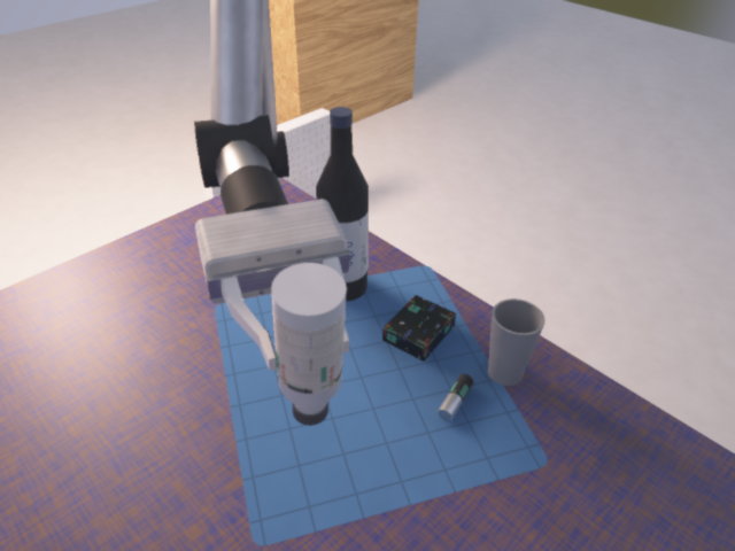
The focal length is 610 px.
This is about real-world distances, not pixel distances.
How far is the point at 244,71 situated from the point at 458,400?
47.3 cm

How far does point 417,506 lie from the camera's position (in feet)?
2.276

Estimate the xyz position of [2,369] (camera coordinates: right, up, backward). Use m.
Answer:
(-0.506, -0.130, -0.845)

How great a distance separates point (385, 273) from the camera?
1012mm

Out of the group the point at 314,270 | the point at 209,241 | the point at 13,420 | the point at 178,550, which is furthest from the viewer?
the point at 13,420

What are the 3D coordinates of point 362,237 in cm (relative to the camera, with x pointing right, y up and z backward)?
(-0.8, 5.7, -89.4)

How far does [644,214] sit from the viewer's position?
262.2 cm

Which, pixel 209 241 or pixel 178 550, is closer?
pixel 209 241

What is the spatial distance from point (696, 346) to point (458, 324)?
1.465 metres

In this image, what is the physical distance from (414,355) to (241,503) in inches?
12.15

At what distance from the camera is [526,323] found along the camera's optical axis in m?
0.814

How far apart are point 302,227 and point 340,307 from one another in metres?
0.141

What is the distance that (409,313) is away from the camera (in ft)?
2.943

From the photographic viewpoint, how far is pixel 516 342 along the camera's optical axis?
765mm

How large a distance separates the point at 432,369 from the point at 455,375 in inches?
1.31

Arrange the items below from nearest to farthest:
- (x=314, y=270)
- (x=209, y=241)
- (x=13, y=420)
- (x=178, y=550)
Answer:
(x=314, y=270), (x=209, y=241), (x=178, y=550), (x=13, y=420)

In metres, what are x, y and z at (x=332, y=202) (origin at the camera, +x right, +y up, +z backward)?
(-0.048, 0.101, -0.842)

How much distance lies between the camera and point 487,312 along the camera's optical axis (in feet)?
3.094

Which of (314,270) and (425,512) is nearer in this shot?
(314,270)

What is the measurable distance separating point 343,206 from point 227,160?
0.878 feet

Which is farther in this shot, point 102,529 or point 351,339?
point 351,339

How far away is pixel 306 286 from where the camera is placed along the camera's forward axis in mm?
408

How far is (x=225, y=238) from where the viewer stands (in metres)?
0.508
